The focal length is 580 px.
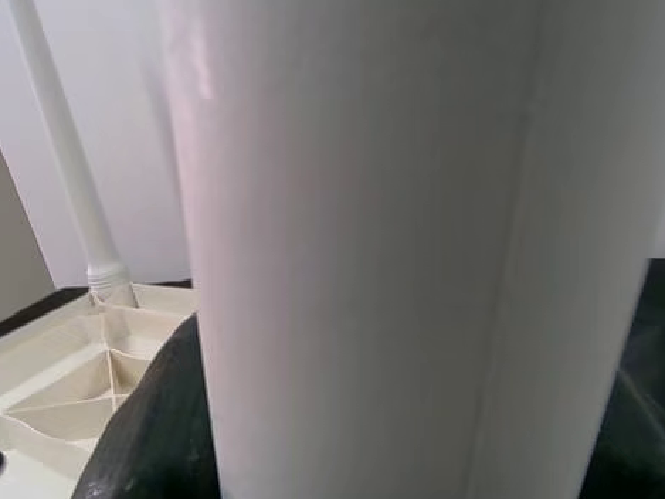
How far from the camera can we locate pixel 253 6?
0.153 feet

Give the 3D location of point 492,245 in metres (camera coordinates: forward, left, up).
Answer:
(0.050, -0.014, 0.000)

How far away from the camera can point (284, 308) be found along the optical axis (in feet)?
0.177

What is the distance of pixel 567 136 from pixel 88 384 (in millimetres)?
489

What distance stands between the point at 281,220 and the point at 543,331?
1.05 inches

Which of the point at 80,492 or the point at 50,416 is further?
the point at 50,416

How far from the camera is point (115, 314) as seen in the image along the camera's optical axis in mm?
591

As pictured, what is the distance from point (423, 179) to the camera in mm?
47

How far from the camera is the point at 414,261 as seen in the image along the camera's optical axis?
50 millimetres

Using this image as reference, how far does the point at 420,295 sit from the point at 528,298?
0.010m

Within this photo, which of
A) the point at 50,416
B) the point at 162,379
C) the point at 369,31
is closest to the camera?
the point at 369,31

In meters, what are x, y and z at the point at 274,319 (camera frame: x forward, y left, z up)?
(0.055, 0.006, -0.007)

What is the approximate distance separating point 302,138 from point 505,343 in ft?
0.088

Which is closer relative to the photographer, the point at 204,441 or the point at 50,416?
the point at 204,441

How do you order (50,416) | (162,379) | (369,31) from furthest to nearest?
(50,416)
(162,379)
(369,31)

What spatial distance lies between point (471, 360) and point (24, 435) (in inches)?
16.47

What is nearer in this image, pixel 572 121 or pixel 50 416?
pixel 572 121

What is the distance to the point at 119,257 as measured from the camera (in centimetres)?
66.0

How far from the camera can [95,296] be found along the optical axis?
0.632 meters

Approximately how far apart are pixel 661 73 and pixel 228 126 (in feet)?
0.120

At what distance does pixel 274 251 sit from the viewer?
0.172ft

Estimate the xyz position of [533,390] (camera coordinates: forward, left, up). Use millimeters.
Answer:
(57, -20, -14)

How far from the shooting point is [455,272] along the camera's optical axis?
51 mm
